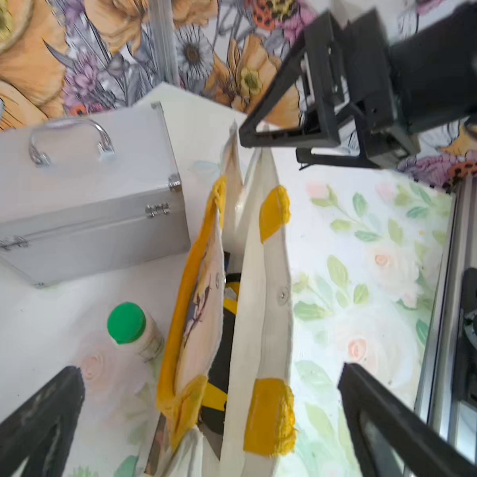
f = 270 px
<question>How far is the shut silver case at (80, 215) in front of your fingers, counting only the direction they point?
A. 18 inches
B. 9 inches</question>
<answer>B</answer>
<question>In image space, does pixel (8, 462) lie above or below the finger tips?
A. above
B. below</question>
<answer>B</answer>
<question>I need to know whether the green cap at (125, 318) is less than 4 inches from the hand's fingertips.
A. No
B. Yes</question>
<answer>A</answer>
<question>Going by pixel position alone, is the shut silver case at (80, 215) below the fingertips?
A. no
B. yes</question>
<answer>A</answer>
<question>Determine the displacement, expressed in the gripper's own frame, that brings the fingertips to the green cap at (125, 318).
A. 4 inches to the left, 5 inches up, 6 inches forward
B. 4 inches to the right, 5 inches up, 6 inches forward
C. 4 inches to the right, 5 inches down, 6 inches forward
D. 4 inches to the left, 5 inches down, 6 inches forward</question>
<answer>D</answer>
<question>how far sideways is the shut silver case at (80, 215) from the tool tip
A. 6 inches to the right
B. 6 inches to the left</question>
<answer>B</answer>
